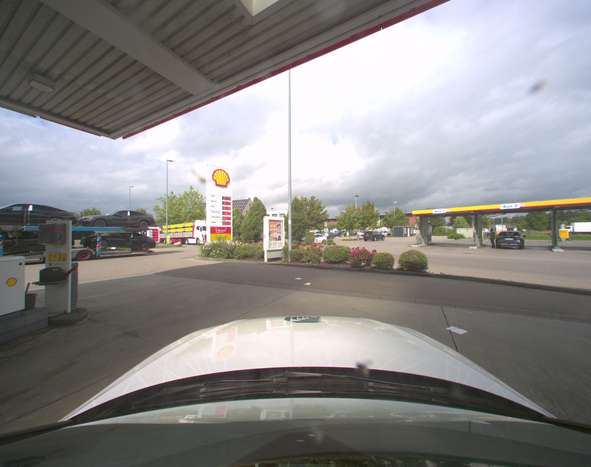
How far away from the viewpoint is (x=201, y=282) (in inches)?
304

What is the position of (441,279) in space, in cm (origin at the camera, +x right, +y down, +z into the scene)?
(455, 152, 712)

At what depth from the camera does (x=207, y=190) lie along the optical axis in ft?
56.6

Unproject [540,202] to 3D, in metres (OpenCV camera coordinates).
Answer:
(17.94, -2.18, 16.48)

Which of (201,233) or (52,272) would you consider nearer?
(52,272)

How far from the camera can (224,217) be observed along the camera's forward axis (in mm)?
17853

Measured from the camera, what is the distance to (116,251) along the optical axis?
1645 centimetres

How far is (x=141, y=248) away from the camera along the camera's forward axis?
18.3 m

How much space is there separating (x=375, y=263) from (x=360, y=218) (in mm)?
33974

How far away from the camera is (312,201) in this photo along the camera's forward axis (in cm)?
3177

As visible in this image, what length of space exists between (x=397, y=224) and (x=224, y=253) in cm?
5058

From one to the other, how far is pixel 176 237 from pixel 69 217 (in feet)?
83.6

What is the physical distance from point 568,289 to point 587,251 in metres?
17.4

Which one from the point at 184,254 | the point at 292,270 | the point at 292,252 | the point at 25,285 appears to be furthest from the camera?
the point at 184,254

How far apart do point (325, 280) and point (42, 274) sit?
647 cm

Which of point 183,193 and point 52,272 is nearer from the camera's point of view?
point 52,272

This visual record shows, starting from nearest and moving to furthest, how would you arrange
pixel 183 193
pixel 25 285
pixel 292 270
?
pixel 25 285
pixel 292 270
pixel 183 193

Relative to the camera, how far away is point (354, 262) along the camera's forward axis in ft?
31.3

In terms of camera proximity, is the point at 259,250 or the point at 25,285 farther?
the point at 259,250

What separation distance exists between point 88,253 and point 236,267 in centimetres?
1207

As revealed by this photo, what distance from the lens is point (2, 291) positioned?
3186 mm

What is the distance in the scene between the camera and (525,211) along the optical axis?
69.6ft

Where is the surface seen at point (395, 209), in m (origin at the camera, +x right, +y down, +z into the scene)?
(23.89, -5.53, 55.15)
